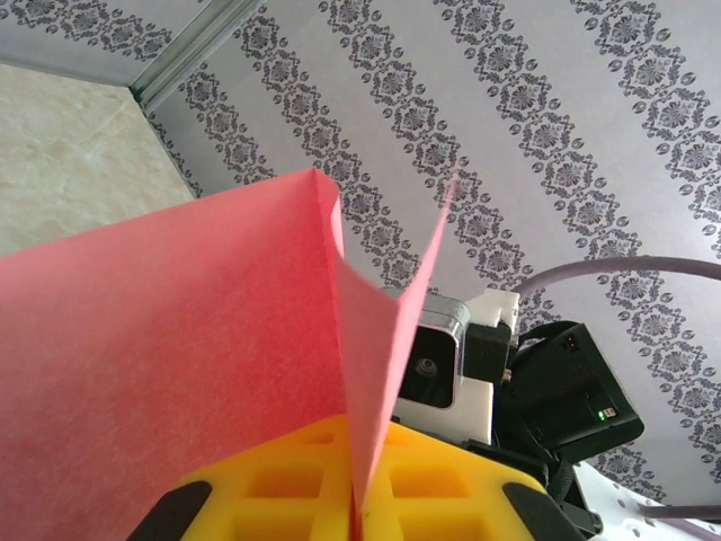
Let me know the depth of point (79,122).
562 mm.
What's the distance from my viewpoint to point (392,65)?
630 mm.
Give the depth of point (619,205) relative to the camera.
579 mm.
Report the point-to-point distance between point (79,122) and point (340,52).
368 mm.
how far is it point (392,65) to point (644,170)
364 mm.
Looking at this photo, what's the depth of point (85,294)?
142 mm.
